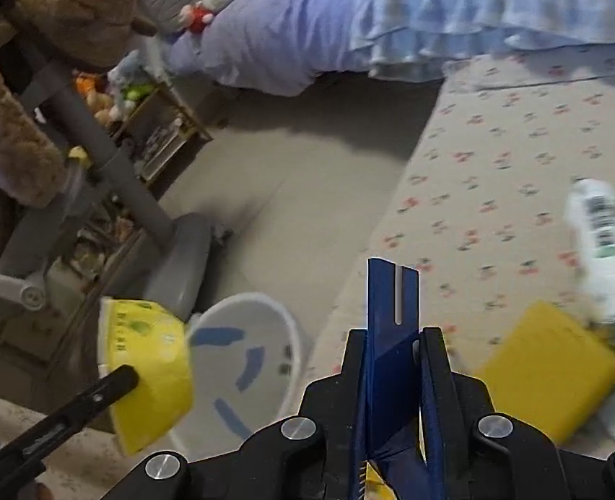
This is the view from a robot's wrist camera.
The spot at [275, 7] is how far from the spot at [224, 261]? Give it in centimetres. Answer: The distance is about 63.9 cm.
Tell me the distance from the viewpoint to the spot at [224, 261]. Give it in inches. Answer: 45.6 in, roughly.
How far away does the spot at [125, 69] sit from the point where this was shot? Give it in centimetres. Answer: It's roughly 148.9 cm from the lens.
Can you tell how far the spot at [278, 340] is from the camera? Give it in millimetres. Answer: About 525 mm from the camera.
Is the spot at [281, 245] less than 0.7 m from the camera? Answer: no
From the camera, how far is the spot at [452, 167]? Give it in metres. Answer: Roughly 0.369 m.
